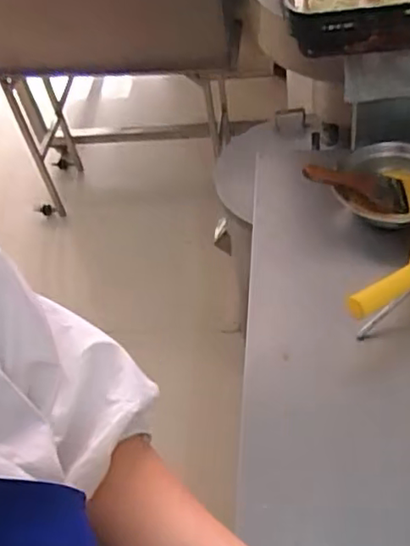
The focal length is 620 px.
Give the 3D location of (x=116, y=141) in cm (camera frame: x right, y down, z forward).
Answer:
(-30.2, -46.0, 224.5)

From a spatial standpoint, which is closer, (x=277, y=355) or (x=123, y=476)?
(x=123, y=476)

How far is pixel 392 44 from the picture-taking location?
2.681ft

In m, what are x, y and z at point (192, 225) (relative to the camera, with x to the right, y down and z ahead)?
(-0.032, -0.153, 2.051)

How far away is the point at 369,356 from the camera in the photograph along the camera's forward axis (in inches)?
28.47

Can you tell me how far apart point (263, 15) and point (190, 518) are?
0.906 m

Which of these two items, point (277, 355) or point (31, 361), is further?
point (277, 355)

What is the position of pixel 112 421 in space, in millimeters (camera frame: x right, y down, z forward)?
(-52, 86, 356)

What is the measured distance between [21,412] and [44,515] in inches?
2.16

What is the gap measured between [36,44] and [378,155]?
43.81 inches

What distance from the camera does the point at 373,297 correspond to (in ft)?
2.173

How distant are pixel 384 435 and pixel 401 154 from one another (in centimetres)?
42.4

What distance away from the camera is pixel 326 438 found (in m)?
0.691

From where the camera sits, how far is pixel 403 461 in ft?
2.131

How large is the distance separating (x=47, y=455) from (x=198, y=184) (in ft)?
5.679

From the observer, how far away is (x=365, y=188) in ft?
2.792

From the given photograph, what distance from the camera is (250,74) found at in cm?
261.5

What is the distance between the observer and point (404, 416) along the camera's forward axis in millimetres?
672

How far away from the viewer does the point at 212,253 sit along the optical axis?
204.4 centimetres

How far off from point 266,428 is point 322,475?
8.6 centimetres
